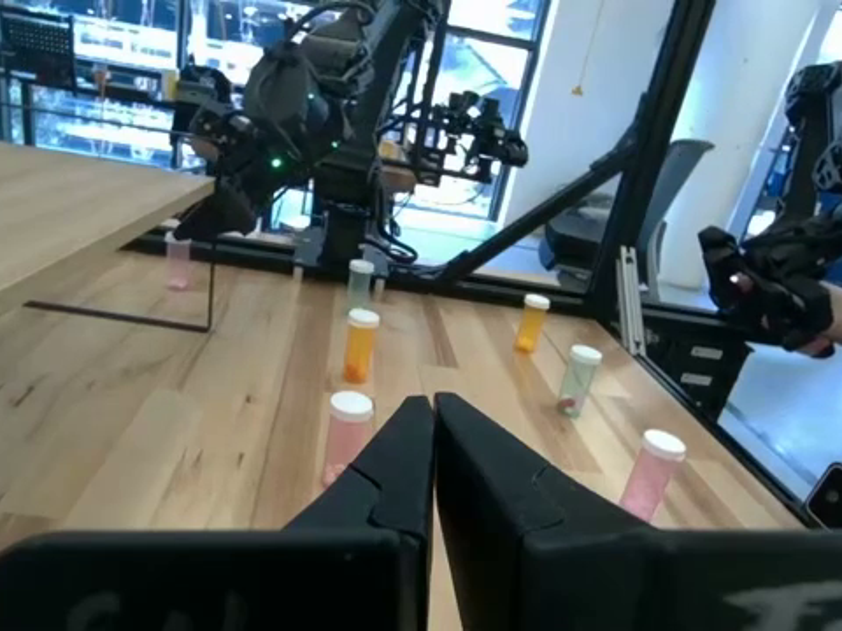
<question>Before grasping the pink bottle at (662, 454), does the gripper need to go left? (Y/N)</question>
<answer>N</answer>
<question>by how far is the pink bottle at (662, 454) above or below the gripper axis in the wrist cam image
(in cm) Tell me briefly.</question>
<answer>About 15.1 centimeters down.</answer>
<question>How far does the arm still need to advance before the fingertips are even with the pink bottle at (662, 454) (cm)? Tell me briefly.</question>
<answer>Roughly 21.8 centimeters ahead of the tips.</answer>
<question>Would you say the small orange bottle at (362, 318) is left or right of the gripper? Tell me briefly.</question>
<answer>Left.</answer>
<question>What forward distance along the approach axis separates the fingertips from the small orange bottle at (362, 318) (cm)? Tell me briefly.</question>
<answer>About 36.4 centimeters.</answer>
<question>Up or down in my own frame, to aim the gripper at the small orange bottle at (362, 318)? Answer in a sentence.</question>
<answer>Shift down.</answer>
